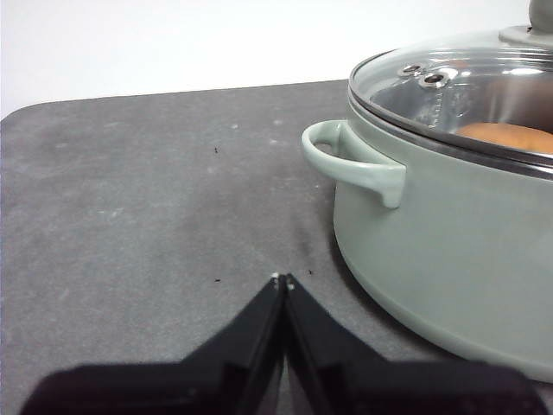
Which of the surface at x=115, y=224 and the surface at x=327, y=172 is at the greater distance from the camera? -> surface at x=115, y=224
Which of the surface at x=478, y=335 and the surface at x=401, y=67 is at the greater distance from the camera? -> surface at x=401, y=67
Which of the surface at x=265, y=272 and the surface at x=340, y=175 is at the greater distance from the camera? -> surface at x=265, y=272
Depth reading at the surface at x=269, y=365 in inches? -> 3.8
